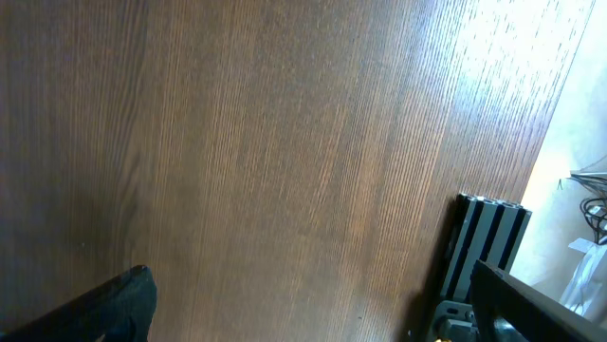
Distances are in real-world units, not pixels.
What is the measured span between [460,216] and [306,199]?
0.494 ft

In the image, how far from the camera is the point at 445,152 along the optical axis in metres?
0.295

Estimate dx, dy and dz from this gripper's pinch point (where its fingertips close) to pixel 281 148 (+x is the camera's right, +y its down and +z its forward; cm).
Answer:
(-1.9, -5.5, 20.6)

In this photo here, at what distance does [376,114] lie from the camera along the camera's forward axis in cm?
29.0

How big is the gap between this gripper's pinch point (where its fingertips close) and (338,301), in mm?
266

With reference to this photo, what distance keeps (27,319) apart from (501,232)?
1.735ft

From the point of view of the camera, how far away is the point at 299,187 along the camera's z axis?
309mm

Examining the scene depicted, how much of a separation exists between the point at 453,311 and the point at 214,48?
0.339m

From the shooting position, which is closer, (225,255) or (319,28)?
(319,28)

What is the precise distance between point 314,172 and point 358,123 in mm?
63

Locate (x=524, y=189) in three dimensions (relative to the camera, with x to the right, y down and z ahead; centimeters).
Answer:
(21.9, 1.9, 29.9)

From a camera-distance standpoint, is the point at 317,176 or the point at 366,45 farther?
the point at 317,176

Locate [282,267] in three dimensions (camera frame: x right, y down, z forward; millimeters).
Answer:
(-20, 104, 329)

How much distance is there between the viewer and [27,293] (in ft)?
1.148

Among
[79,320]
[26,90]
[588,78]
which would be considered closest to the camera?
[79,320]

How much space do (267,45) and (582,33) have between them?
0.912 ft

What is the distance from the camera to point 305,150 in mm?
301

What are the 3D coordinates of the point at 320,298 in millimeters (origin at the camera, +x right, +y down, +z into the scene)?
(21, 140, 335)

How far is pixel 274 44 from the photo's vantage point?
0.922ft

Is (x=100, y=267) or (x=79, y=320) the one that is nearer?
(x=79, y=320)

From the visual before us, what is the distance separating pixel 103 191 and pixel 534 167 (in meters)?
0.433

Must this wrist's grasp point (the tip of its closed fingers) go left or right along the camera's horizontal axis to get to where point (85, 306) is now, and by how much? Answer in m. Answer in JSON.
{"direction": "left", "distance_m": 0.048}

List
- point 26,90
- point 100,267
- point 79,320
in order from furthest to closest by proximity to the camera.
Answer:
1. point 100,267
2. point 26,90
3. point 79,320

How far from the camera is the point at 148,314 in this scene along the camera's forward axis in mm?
93

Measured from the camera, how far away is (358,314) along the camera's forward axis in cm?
33.7

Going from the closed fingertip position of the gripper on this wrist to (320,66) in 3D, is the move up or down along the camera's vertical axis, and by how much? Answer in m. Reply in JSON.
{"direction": "up", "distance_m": 0.130}

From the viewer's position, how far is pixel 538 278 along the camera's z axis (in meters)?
0.317
